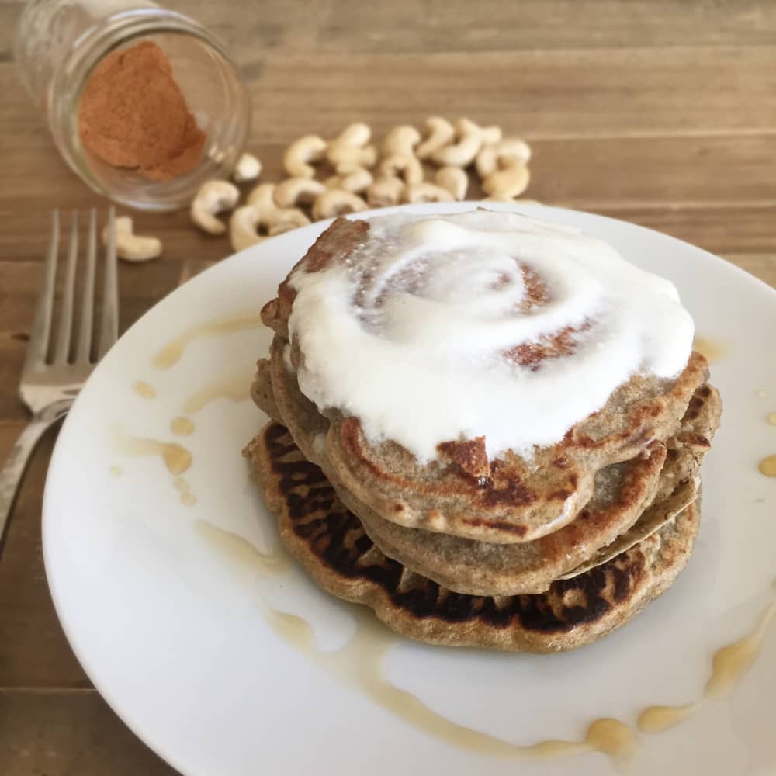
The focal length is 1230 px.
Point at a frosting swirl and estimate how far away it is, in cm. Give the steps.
Location: (481, 331)
Edge pixels: (292, 334), (692, 325)
Size in pixels = √((692 − 292)² + (334 − 325)²) = 400 px
Real size ≈ 9.8 cm
Depth = focal length × real size ÷ size in pixels = 1230 × 9.8 ÷ 400 = 30.1 cm
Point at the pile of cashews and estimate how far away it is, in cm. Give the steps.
Location: (365, 177)
Edge pixels: (191, 209), (528, 147)
Size in pixels = √((528 − 191)² + (209 − 147)²) = 343 px
Real size ≈ 12.6 cm
Depth = focal length × real size ÷ size in pixels = 1230 × 12.6 ÷ 343 = 45.2 cm
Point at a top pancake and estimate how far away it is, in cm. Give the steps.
Location: (464, 464)
Edge pixels: (275, 396), (666, 439)
Size in pixels = √((666 − 275)² + (439 − 396)²) = 393 px
Real size ≈ 9.2 cm
Depth = focal length × real size ÷ size in pixels = 1230 × 9.2 ÷ 393 = 28.8 cm
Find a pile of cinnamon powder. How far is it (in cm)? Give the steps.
Location: (139, 116)
Edge pixels: (106, 57), (174, 176)
Size in pixels = √((174 − 106)² + (176 − 57)²) = 137 px
Real size ≈ 4.9 cm
Depth = focal length × real size ÷ size in pixels = 1230 × 4.9 ÷ 137 = 44.0 cm
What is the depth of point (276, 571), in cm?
31.2
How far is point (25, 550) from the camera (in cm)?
34.8
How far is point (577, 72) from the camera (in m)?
0.511
